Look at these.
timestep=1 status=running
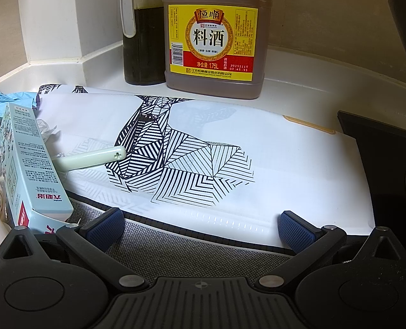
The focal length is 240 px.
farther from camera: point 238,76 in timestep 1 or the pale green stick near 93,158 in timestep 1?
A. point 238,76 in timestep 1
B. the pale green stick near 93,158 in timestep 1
A
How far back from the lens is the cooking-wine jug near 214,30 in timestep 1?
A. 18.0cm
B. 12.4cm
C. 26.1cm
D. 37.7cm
C
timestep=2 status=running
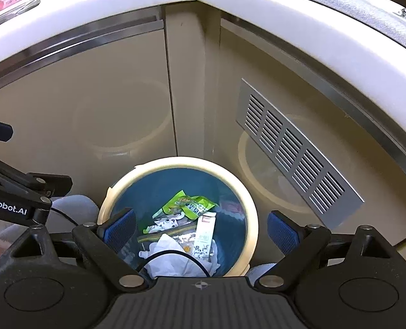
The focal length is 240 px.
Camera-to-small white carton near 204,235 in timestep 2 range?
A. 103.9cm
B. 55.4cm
B
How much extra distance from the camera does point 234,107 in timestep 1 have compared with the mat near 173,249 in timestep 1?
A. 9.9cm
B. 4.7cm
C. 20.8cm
A
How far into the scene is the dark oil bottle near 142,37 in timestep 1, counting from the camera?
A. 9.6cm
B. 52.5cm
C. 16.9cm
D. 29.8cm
D
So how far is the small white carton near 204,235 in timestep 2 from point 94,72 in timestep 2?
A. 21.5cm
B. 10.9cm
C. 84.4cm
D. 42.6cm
D
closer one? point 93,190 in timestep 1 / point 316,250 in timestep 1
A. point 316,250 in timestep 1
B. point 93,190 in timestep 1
A
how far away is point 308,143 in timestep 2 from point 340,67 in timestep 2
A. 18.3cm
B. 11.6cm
B
